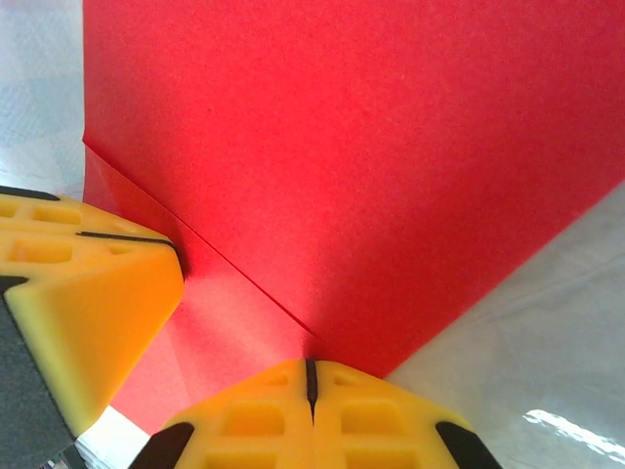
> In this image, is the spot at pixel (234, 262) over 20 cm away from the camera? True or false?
False
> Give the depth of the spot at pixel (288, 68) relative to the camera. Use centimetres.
~6.0 cm
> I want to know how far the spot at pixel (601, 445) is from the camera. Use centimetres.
~6.2 cm
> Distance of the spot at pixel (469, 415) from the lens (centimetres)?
~7.4 cm
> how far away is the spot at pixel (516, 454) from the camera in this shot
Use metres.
~0.072 m
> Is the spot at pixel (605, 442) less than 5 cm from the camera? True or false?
False
